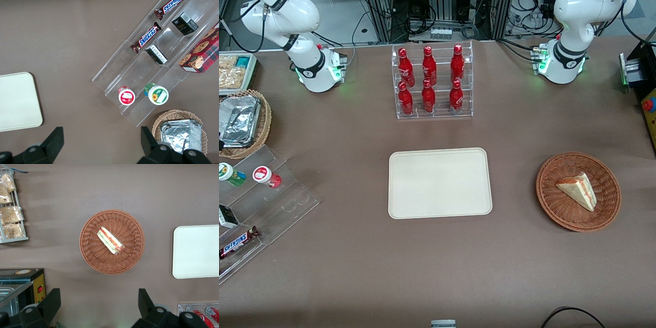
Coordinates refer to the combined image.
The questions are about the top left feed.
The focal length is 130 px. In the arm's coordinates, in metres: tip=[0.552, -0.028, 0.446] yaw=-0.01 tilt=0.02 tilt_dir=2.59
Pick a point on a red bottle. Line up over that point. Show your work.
Red bottle: at (126, 96)
Going straight down, the gripper lands at: (111, 81)
Error right in the image ≈ 0.055 m
Error up in the image ≈ -0.029 m
Image right, in the arm's axes = (cos(yaw), sin(yaw)) = (cos(-0.01), sin(-0.01)) = (1.000, -0.010)
Image up, in the arm's axes = (-sin(yaw), cos(yaw)) = (0.010, 1.000)
Move = error right * image right + error up * image up = 0.055 * (1.000, -0.010) + (-0.029) * (0.010, 1.000) = (0.055, -0.030) m
New position = tip + move = (0.552, -0.028) + (0.055, -0.030) = (0.607, -0.058) m
Length of the move = sqrt(0.055^2 + (-0.030)^2) = 0.063 m
Lined up before the move (within 0.02 m)? 0.063 >= 0.02, so no
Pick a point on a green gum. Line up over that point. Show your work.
Green gum: at (156, 92)
Going straight down, the gripper lands at: (111, 81)
Error right in the image ≈ 0.136 m
Error up in the image ≈ -0.006 m
Image right, in the arm's axes = (cos(yaw), sin(yaw)) = (cos(-0.01), sin(-0.01)) = (1.000, -0.010)
Image up, in the arm's axes = (-sin(yaw), cos(yaw)) = (0.010, 1.000)
Move = error right * image right + error up * image up = 0.136 * (1.000, -0.010) + (-0.006) * (0.010, 1.000) = (0.136, -0.007) m
New position = tip + move = (0.552, -0.028) + (0.136, -0.007) = (0.688, -0.035) m
Length of the move = sqrt(0.136^2 + (-0.007)^2) = 0.136 m
Lined up before the move (within 0.02 m)? 0.136 >= 0.02, so no
